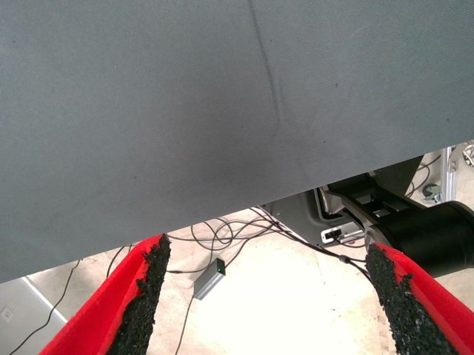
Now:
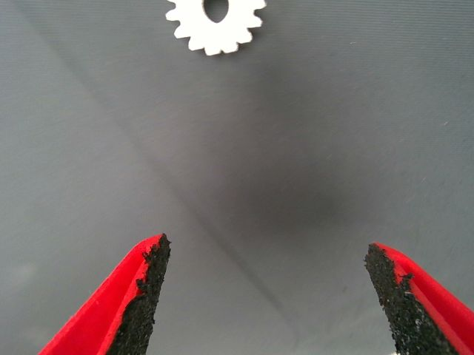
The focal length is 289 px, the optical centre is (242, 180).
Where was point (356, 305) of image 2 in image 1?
[340, 107]
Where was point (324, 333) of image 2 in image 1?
[302, 131]
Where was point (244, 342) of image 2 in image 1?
[224, 116]
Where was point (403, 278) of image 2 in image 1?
on the gripper
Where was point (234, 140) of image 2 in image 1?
out of view
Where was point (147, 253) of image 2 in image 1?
on the gripper
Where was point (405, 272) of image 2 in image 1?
on the gripper
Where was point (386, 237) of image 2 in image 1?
[391, 36]
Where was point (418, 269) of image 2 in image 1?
on the gripper
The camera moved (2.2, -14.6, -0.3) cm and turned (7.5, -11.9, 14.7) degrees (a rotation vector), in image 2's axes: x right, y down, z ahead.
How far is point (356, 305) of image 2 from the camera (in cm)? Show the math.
Same point in image 1: (340, 107)
Lens distortion: small
Corrected for the turn = (340, 107) rotated by (-7.5, 11.9, -14.7) degrees = (389, 110)
Parallax in y = 110 − 305 = -195 px
Pixels from centre = 110 − 180 = -70 px
Depth = (focal length × move down − pixels from centre × move ahead) ÷ parallax = (289 × (-14.6) − (-70) × (-0.3)) ÷ (-195) = (-4219.4 − 21) ÷ (-195) = -4240.4 ÷ (-195) = 21.7 cm
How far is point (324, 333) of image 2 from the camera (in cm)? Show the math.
Same point in image 1: (302, 131)
Lens distortion: small
Corrected for the turn = (302, 131) rotated by (-7.5, 11.9, -14.7) degrees = (355, 145)
Parallax in y = 145 − 333 = -188 px
Pixels from centre = 145 − 180 = -35 px
Depth = (focal length × move down − pixels from centre × move ahead) ÷ parallax = (289 × (-14.6) − (-35) × (-0.3)) ÷ (-188) = (-4219.4 − 10.5) ÷ (-188) = -4229.9 ÷ (-188) = 22.5 cm
